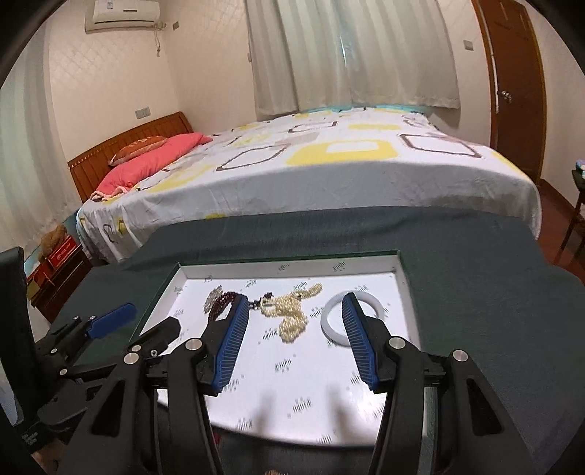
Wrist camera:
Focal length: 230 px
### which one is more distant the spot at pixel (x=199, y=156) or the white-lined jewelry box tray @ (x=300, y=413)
the spot at pixel (x=199, y=156)

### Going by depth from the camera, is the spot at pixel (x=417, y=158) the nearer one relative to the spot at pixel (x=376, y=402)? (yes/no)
no

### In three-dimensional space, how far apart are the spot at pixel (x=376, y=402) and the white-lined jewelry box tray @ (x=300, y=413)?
0.068 m

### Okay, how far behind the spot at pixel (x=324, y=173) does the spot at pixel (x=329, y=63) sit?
0.797 m

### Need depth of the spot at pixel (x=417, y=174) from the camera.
0.376 m

